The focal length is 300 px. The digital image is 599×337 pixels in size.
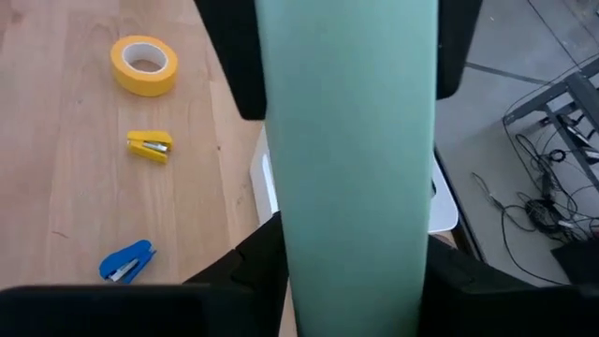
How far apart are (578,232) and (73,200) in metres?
2.77

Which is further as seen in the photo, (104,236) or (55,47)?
(55,47)

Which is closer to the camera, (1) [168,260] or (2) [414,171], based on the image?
(2) [414,171]

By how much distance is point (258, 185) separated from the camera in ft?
0.97

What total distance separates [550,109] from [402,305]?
10.558 ft

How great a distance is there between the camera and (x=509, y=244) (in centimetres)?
181.3

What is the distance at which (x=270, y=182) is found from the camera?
271 millimetres

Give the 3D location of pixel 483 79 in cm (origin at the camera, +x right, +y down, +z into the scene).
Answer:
(164.6, -82.2, 269.8)

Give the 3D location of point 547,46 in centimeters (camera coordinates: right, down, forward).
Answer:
(296.1, -148.5, 358.0)

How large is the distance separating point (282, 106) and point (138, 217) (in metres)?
0.26

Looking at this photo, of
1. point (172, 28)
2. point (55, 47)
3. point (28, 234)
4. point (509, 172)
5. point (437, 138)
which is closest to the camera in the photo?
point (28, 234)

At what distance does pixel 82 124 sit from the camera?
0.28 metres

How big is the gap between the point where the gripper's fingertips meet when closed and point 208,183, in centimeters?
22.2

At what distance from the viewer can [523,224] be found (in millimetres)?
1962

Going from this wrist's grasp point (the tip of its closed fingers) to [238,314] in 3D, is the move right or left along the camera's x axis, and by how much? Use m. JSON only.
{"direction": "left", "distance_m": 0.020}

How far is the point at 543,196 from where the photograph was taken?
86.47 inches

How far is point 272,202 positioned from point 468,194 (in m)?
1.93

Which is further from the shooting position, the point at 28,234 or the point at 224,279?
the point at 28,234

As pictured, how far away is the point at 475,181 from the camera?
196.2 centimetres

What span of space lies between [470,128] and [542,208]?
28.86 inches

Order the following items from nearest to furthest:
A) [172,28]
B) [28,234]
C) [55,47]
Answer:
[28,234] → [55,47] → [172,28]

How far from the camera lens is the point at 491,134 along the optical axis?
232.2 centimetres

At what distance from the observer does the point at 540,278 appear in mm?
1788

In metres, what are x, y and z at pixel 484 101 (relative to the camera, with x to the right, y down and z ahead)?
(1.542, -0.578, 2.517)

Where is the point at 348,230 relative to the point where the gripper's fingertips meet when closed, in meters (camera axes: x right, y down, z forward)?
(-0.001, -0.007, -0.049)

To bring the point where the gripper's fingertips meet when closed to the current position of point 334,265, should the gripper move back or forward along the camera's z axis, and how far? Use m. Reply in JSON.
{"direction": "back", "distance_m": 0.046}

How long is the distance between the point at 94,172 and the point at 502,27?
4.25 meters
